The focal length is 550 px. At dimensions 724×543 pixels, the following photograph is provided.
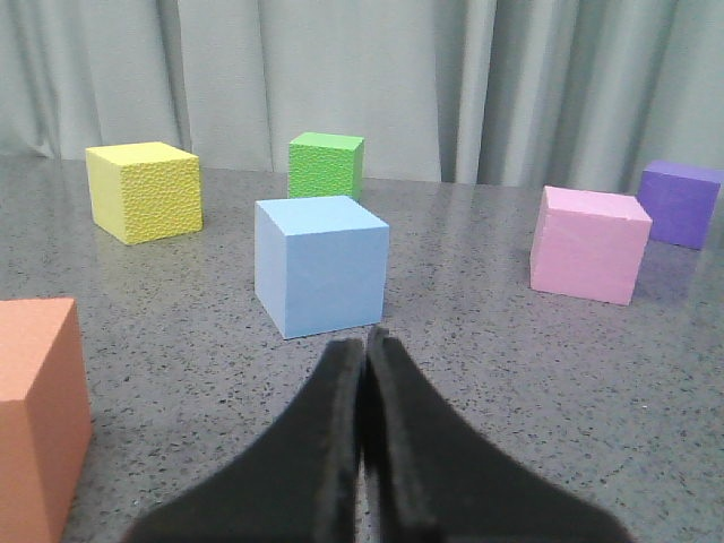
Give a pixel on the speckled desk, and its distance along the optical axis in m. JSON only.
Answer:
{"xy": [476, 362], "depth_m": 0.293}

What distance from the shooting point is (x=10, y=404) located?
14.9 cm

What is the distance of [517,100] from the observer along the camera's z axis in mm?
629

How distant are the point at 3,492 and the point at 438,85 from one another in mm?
559

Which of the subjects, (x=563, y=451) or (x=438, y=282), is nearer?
(x=563, y=451)

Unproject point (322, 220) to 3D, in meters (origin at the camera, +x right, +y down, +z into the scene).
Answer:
(-0.022, -0.014, 0.304)

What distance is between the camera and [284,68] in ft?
2.011

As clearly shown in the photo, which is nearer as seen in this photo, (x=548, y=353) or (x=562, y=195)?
(x=548, y=353)

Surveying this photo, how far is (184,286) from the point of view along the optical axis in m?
0.353

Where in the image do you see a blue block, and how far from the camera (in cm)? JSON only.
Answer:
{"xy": [321, 264], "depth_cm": 29.3}

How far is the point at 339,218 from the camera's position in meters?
0.308

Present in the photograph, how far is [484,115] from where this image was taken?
2.111 feet

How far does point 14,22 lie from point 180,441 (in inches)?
22.29

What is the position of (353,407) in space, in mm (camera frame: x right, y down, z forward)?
(-2, 27, 93)

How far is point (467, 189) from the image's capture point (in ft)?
2.047

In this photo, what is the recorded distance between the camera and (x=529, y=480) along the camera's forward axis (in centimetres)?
6.8

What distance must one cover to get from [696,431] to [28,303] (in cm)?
28.1

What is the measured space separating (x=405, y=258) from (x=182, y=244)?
0.168 m

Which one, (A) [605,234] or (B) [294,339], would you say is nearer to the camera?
(B) [294,339]
